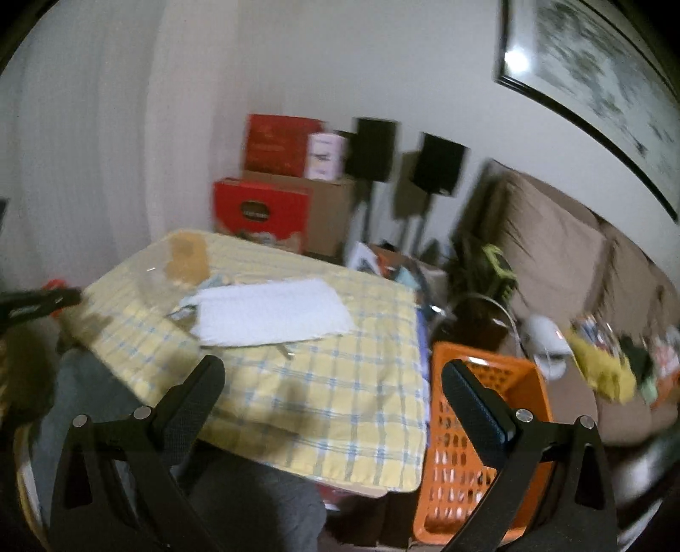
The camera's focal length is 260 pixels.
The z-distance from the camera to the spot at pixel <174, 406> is 6 cm.
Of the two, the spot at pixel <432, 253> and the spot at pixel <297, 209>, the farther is the spot at pixel <432, 253>.
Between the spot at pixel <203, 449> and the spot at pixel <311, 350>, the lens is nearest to the spot at pixel <203, 449>.
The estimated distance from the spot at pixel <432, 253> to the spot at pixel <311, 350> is 92 cm.
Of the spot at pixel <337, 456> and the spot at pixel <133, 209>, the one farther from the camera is the spot at pixel <133, 209>.
